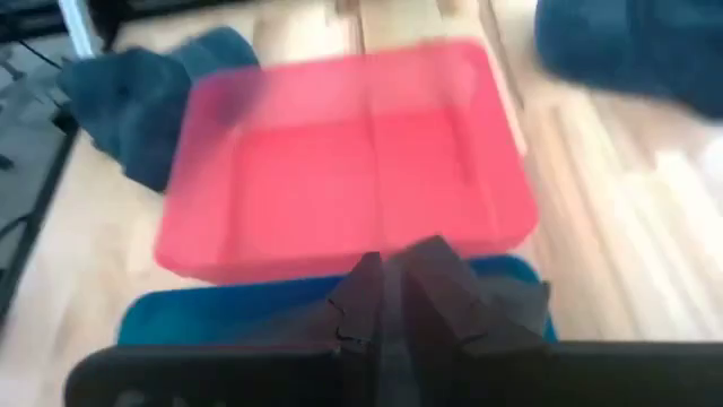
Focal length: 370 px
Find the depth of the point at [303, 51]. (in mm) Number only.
427
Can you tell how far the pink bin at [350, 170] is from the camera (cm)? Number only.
33.6
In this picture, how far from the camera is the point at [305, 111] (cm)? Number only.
36.8
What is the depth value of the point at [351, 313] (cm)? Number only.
6.7
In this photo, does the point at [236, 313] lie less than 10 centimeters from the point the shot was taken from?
no
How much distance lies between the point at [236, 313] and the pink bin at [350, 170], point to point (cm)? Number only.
15.8
